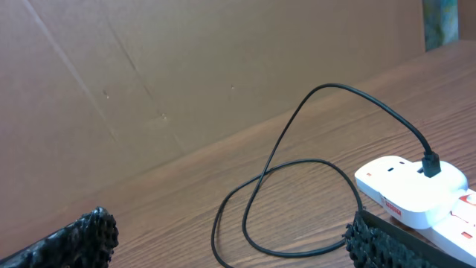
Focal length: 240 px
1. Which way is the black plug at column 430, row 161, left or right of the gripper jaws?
Hmm, right.
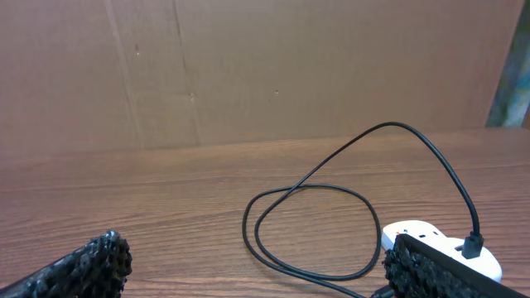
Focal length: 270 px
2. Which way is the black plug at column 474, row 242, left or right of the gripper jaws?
Hmm, right.
